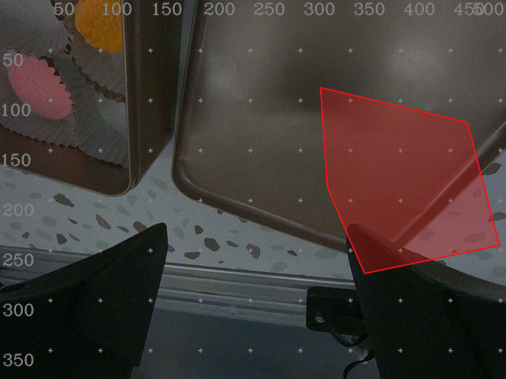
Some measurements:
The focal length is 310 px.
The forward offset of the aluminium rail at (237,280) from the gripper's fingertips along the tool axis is 5.7 cm.
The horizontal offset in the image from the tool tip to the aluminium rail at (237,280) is 2.1 cm left.
